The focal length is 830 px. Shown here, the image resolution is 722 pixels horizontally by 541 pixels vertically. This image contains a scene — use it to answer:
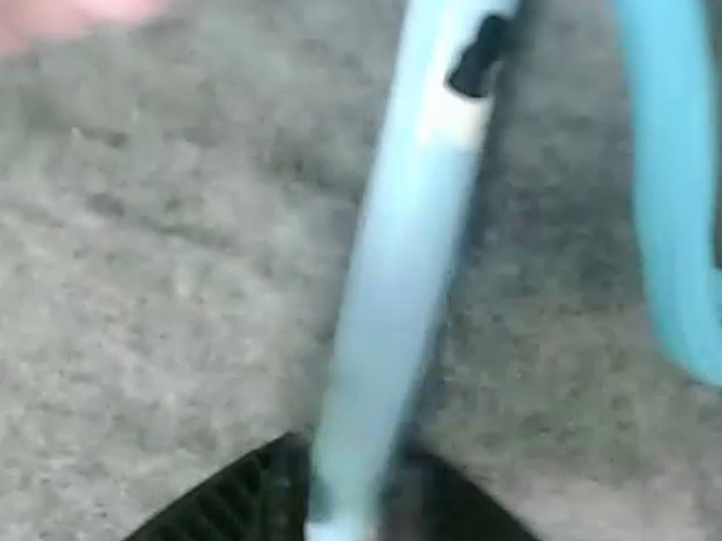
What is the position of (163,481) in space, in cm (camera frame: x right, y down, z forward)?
(-2.9, 3.1, 12.2)

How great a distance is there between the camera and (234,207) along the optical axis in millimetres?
101

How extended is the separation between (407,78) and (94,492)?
7.8 centimetres

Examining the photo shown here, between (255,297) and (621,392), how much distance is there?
5.1 centimetres

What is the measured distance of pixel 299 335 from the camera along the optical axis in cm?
10.9

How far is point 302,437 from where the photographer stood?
11.6cm

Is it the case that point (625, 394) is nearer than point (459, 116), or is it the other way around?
point (459, 116)

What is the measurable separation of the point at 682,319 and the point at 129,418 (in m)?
0.075

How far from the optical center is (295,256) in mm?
104

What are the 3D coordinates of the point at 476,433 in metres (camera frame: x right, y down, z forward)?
(0.016, 0.023, 0.115)

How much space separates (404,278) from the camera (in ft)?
0.327

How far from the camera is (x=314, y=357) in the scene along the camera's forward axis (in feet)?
0.364

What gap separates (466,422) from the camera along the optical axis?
4.50 inches

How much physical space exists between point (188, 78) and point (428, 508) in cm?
6.2

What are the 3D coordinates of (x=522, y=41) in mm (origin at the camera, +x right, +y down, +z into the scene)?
(17, -24, 91)

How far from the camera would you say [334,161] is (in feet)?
0.322

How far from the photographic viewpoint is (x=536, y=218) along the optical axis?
10.0cm

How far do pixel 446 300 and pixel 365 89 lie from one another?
28mm
